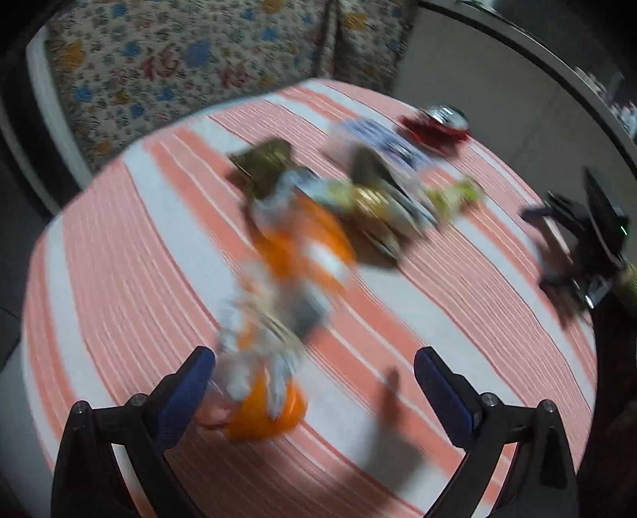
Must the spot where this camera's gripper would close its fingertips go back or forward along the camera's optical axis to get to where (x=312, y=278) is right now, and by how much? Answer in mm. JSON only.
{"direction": "back", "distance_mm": 28}

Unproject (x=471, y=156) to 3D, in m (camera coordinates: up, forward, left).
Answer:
(0.156, 0.244, -0.206)

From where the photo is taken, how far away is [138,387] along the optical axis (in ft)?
0.311

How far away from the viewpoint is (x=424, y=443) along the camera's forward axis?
0.327 ft

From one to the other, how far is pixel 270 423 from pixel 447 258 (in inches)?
6.01

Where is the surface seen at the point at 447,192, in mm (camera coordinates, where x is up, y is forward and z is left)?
(70, 178, -114)

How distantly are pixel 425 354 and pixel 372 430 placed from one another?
0.159 ft

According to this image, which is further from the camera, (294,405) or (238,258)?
(238,258)

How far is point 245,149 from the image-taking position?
0.187 meters

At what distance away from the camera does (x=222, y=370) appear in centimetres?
9.5

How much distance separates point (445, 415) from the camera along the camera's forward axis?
7.1cm

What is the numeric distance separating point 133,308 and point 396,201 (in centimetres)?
16.5

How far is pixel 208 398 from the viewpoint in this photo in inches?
3.62

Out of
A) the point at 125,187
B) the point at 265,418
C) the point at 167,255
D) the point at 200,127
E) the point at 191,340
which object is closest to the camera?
the point at 265,418

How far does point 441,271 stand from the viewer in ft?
0.497

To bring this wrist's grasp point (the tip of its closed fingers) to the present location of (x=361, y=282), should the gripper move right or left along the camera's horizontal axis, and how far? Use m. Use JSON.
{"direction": "right", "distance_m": 0.027}

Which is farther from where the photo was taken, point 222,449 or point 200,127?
point 200,127

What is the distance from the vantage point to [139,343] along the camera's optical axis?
106 mm

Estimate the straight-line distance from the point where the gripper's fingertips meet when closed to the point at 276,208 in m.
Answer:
0.075

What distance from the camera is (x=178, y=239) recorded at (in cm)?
13.9

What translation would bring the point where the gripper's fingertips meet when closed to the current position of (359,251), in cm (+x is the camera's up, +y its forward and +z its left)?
(5.0, 2.0, -2.8)

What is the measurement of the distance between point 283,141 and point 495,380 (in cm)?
22.6

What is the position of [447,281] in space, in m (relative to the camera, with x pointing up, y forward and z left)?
(-0.005, 0.148, -0.090)

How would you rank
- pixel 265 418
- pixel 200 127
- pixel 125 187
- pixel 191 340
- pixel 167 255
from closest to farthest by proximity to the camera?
pixel 265 418 < pixel 191 340 < pixel 167 255 < pixel 125 187 < pixel 200 127

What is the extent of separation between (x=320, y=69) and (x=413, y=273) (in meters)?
0.999

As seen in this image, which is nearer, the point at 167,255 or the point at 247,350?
the point at 247,350

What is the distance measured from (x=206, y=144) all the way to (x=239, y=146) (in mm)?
35
